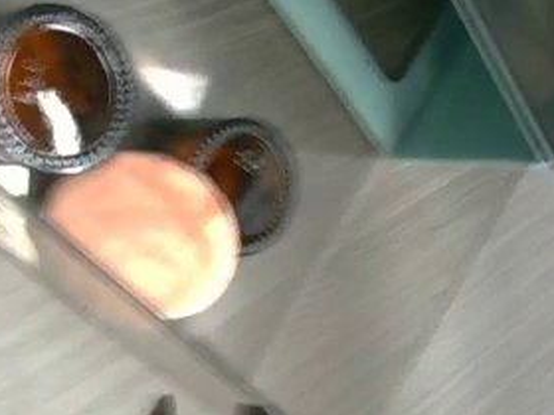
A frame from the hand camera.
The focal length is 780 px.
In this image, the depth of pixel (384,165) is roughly 14.2 inches.
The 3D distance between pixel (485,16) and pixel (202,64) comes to 3.9 inches.
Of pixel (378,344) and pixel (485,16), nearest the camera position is pixel (485,16).
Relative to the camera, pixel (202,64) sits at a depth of 11.4 inches.
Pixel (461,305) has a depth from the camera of 16.2 inches.
